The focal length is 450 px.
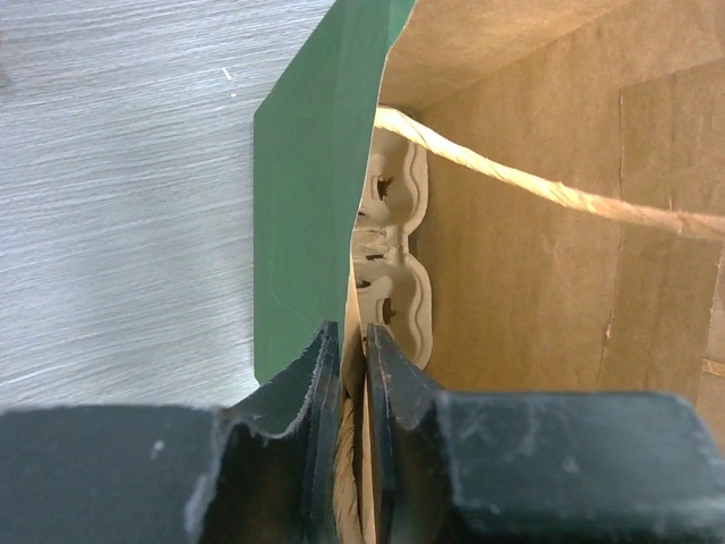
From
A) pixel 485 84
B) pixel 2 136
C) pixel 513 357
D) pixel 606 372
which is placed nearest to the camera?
pixel 606 372

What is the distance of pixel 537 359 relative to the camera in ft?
0.794

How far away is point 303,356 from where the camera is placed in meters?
0.107

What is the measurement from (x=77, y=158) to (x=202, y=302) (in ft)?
0.480

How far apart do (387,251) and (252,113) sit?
0.159m

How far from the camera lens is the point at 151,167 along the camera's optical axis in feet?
1.155

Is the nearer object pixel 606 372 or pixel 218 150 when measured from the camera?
pixel 606 372

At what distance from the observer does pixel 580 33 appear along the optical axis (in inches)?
8.46

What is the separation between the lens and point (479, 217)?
0.295 meters

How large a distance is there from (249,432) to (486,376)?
0.877ft

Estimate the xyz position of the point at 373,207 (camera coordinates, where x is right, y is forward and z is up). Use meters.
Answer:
(0.007, 0.347, 0.052)

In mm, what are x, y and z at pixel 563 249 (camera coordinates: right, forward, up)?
(102, 226, 13)

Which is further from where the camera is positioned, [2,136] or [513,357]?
[2,136]

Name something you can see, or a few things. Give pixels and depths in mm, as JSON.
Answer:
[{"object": "pulp cup carrier", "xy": [390, 255], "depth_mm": 350}, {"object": "green paper bag", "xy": [306, 204], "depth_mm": 216}]

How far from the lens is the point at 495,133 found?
275 millimetres

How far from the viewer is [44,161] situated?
0.338 metres

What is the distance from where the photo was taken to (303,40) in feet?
1.206

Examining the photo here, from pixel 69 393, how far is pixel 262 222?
0.682ft
